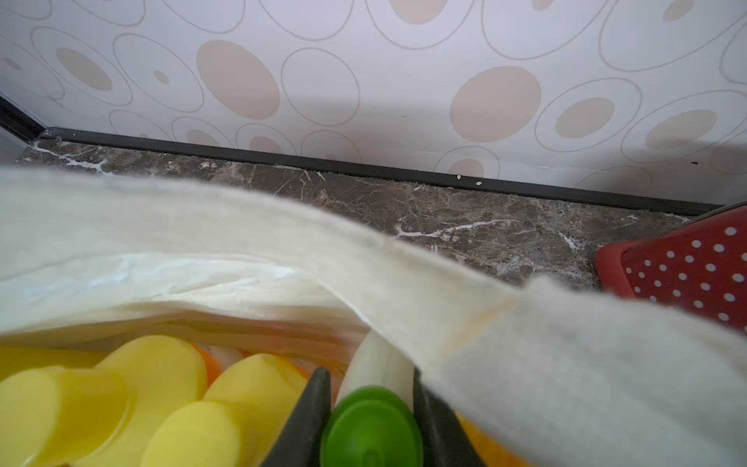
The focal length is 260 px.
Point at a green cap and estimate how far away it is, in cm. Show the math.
Position in the image: (372, 433)
Endpoints: (326, 426), (417, 426)
Span in the image = 417 - 326 = 91 px
Physical span: about 2.4 cm
Depth = focal length * physical span / span in the image = 260 * 2.4 / 91 = 6.9 cm
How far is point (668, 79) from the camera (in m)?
0.27
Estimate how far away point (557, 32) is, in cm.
25.1
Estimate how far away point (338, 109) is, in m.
0.36
